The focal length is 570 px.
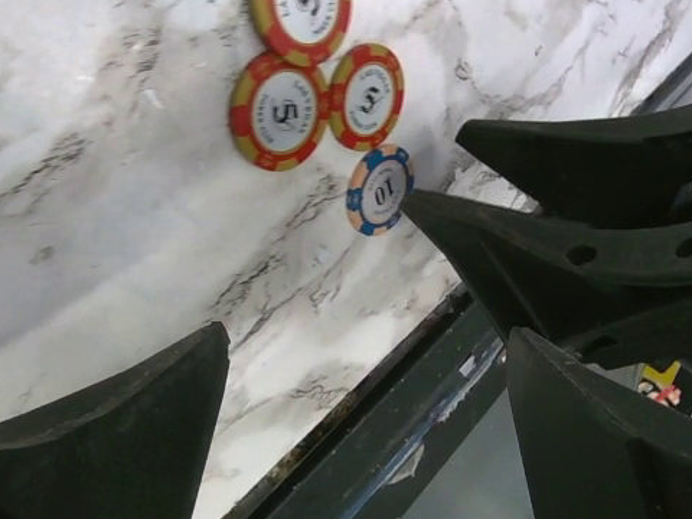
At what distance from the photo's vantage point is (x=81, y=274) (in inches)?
6.40

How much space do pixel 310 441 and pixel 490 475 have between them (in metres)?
0.285

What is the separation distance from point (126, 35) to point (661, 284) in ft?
0.509

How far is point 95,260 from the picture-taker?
6.46 inches

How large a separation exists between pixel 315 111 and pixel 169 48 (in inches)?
2.20

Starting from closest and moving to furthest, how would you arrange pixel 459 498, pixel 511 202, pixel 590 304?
pixel 590 304
pixel 511 202
pixel 459 498

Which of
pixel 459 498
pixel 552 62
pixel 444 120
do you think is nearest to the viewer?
pixel 444 120

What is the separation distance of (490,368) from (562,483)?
12.49 inches

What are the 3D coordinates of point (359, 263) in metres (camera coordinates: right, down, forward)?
(0.006, 0.002, 0.251)

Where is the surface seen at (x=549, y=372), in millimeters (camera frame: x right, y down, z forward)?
(39, 22, 106)

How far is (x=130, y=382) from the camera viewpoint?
0.105 m

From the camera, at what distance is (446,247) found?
22.5cm

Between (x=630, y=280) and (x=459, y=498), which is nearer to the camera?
(x=630, y=280)

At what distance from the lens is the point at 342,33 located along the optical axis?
192 mm

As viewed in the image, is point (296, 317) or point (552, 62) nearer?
point (296, 317)

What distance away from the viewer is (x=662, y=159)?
0.642ft

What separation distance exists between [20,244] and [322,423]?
17.5cm

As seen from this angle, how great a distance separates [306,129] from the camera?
0.199 meters

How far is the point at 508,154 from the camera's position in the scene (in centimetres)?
23.9

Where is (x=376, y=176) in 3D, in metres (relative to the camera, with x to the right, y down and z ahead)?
(0.013, -0.035, 0.237)

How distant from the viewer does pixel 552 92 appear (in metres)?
0.326

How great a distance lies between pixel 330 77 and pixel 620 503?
167mm

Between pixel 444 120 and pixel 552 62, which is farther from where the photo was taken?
pixel 552 62
